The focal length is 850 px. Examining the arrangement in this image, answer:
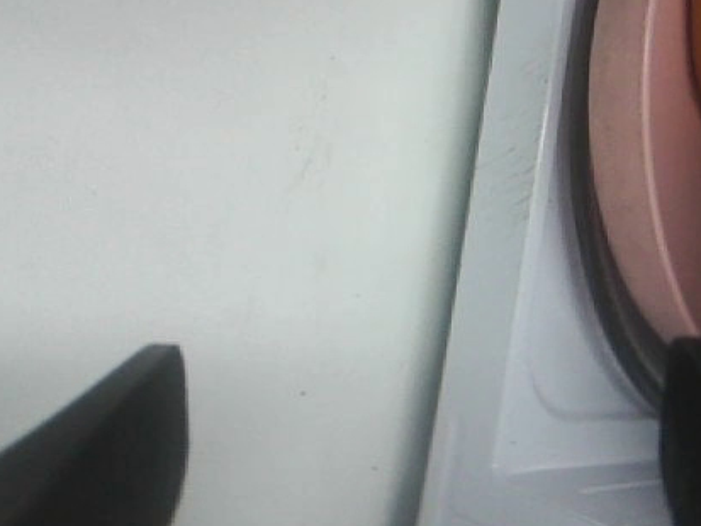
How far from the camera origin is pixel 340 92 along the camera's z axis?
10.73 inches

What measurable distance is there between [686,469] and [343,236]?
17.5cm

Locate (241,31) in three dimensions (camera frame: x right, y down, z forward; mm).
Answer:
(-32, -68, 249)

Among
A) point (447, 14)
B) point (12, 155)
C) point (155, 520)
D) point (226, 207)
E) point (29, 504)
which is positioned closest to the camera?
point (29, 504)

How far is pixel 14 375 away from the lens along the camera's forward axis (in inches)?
8.76

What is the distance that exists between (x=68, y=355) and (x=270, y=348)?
60 mm

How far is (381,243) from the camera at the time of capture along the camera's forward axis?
0.945 feet

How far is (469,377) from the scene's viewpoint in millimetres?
245

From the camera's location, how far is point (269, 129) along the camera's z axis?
258 millimetres

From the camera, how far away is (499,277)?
25.1cm

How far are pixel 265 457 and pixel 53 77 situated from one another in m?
0.13

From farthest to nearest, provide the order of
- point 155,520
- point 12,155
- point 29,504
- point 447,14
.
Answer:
point 447,14
point 12,155
point 155,520
point 29,504

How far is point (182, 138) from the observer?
0.794 ft

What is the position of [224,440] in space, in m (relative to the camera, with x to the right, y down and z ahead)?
(-0.036, 0.051, 0.261)

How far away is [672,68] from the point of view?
296 mm

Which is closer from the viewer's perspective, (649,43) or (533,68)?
(649,43)

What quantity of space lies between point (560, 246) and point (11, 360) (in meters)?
0.17

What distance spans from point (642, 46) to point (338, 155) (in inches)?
3.96

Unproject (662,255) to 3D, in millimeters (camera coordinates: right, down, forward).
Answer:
(93, -2, 249)

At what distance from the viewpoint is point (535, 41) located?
273 mm

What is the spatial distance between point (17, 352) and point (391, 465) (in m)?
0.13

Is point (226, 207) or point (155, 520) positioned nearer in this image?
point (155, 520)
